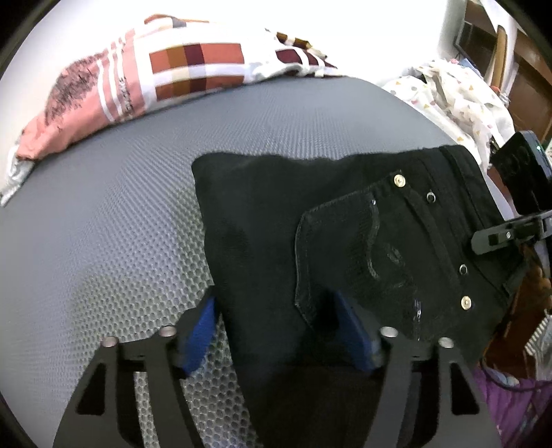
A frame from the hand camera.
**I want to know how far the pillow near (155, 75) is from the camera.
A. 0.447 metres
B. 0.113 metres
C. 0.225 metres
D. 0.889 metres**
C.

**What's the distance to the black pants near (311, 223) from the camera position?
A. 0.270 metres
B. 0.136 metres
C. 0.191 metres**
B.

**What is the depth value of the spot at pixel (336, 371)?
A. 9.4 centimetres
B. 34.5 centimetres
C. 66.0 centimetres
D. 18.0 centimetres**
A.

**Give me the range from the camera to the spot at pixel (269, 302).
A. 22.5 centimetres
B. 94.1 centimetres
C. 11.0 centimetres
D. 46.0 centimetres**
C.

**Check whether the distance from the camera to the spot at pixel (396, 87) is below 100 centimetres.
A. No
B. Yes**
B.

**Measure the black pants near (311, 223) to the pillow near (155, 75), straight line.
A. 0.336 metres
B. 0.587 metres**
A.

